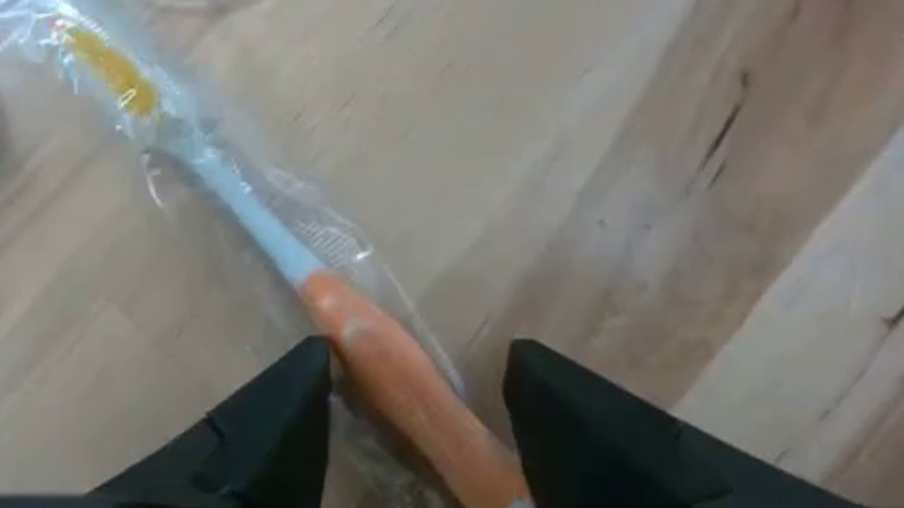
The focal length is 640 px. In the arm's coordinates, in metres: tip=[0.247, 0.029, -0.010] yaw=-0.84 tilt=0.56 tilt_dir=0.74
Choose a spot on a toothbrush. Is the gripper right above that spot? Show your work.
Toothbrush: at (389, 367)
Spot straight below the gripper: (419, 375)
Gap right in the picture ≈ -0.006 m
Gap up in the picture ≈ 0.000 m
Picture right, in the arm's axes = (cos(yaw), sin(yaw)) = (cos(-0.84), sin(-0.84)) = (0.667, -0.745)
Picture up, in the arm's axes = (-sin(yaw), cos(yaw)) = (0.745, 0.667)
Move = gap right × picture right + gap up × picture up = -0.006 × (0.667, -0.745) + 0.000 × (0.745, 0.667) = (-0.004, 0.004) m
New position = tip + move = (0.247, 0.029) + (-0.004, 0.004) = (0.243, 0.033) m
Distance to move = √((-0.004)² + 0.004²) = 0.006 m
Lined up (within 0.02 m)? 0.006 < 0.02, so yes
